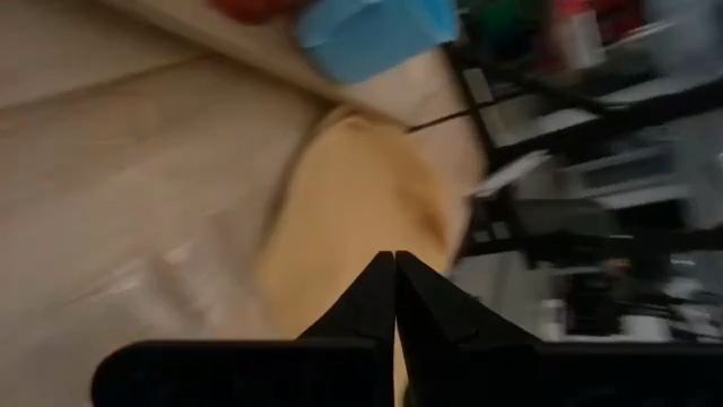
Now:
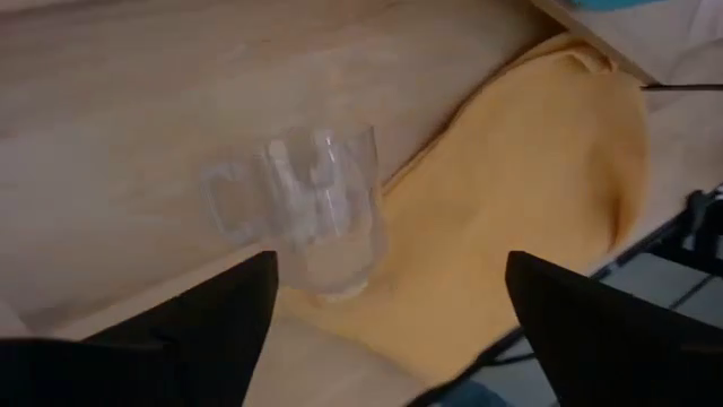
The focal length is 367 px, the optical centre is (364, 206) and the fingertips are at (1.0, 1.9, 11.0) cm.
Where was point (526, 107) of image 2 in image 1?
[336, 168]
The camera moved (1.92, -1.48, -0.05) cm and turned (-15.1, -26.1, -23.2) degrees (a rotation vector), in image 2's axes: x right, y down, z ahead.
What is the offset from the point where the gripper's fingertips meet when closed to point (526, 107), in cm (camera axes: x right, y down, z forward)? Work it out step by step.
Same point in image 1: (336, 168)
Lens distortion: small, but the parallax is too slight for a reliable depth
Estimated depth ≈ 27.9 cm
Right of the camera ≈ 12.5 cm
Down from the camera ≈ -7.6 cm
From the fingertips = (right, down, depth) - fingertips = (12.5, -7.6, 27.9) - (1.0, 1.9, 11.0) = (11.5, -9.5, 16.9) cm
Would closing now pinch that exact spot? no
